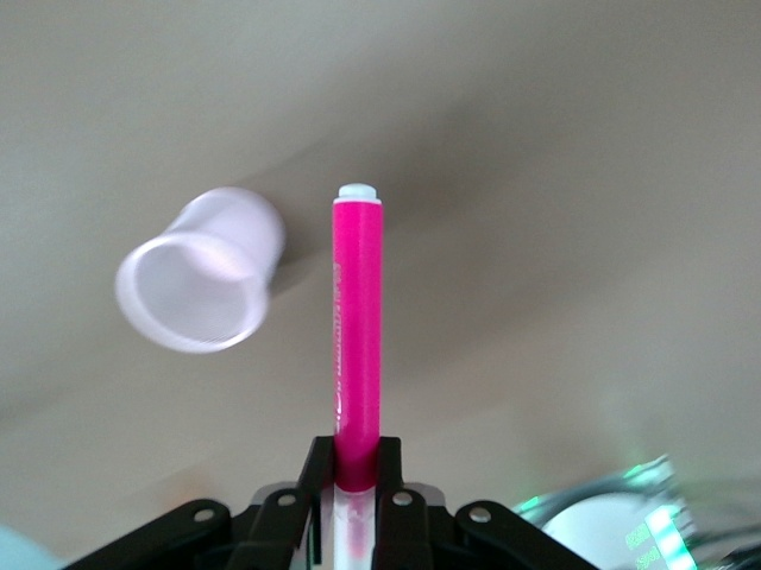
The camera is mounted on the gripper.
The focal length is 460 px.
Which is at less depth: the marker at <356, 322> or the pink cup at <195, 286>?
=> The marker
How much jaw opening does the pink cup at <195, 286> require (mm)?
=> Approx. 87 millimeters
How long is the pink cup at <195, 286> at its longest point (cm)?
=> Approx. 13.6 centimeters
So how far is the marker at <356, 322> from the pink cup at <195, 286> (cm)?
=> Approx. 27.3 centimeters
